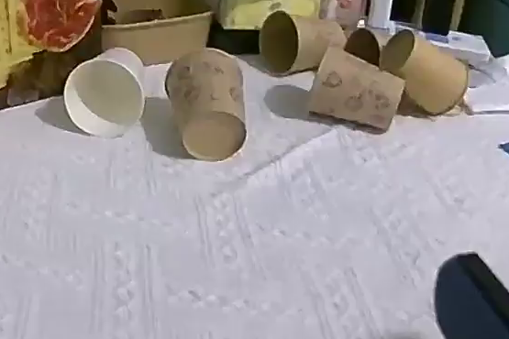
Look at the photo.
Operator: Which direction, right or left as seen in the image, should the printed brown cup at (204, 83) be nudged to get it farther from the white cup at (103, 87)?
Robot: right
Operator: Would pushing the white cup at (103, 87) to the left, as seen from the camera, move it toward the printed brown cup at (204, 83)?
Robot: no
